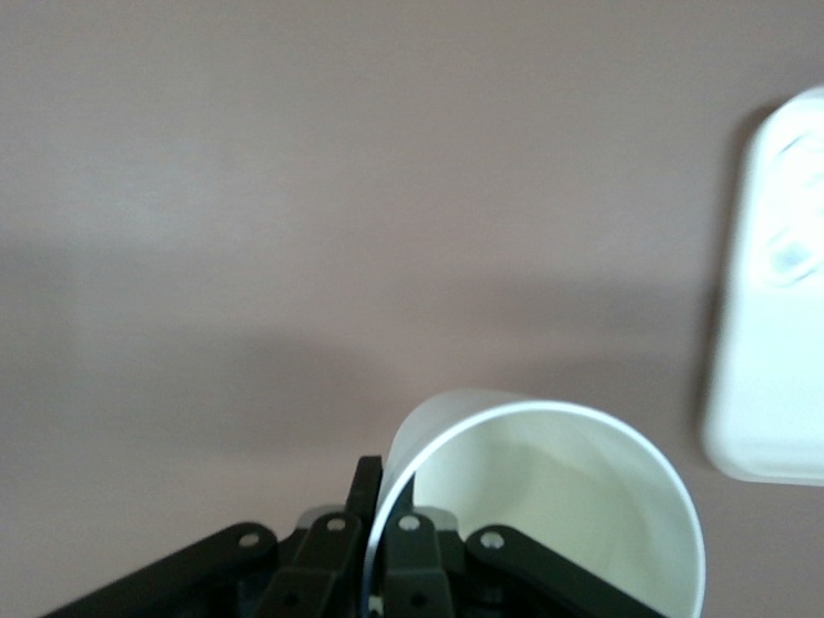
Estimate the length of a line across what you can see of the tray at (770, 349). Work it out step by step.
True size ~ 21.4 cm
Edge pixels: (762, 122), (762, 482)
Size in the image = 482 - 122 = 360 px
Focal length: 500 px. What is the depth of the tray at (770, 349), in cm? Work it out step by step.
Depth = focal length * true size / size in the image = 500 * 21.4 / 360 = 29.7 cm
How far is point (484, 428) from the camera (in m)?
0.201
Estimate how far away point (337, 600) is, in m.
0.093
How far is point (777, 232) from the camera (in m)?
0.287
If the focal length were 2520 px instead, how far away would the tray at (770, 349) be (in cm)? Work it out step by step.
Depth = focal length * true size / size in the image = 2520 * 21.4 / 360 = 149.8 cm
